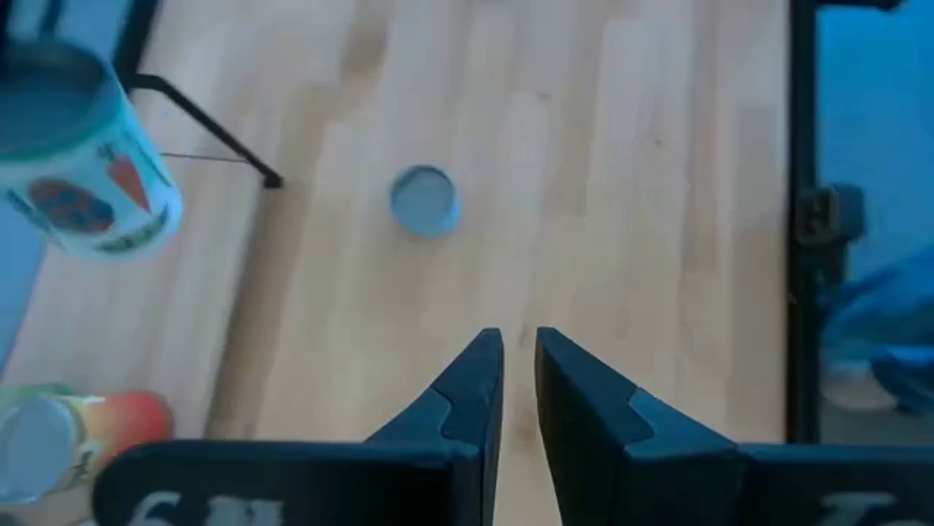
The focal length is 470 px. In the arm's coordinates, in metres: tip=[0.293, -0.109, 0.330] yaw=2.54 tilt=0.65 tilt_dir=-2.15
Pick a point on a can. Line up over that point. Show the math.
Can: pixel (66, 433)
Where the gripper would land: (490, 399)
Gap right in the image ≈ -0.291 m
Gap up in the image ≈ -0.028 m
Image right, in the arm's axes = (cos(yaw), sin(yaw)) = (cos(2.54), sin(2.54)) = (-0.824, 0.566)
Image up, in the arm's axes = (-sin(yaw), cos(yaw)) = (-0.566, -0.824)
Move = gap right × image right + gap up × image up = -0.291 × (-0.824, 0.566) + (-0.028) × (-0.566, -0.824) = (0.256, -0.142) m
New position = tip + move = (0.293, -0.109) + (0.256, -0.142) = (0.549, -0.251) m
Distance to move = √(0.256² + (-0.142)²) = 0.293 m
Lined up already (within 0.02 m)? 0.293 ≥ 0.02, so no
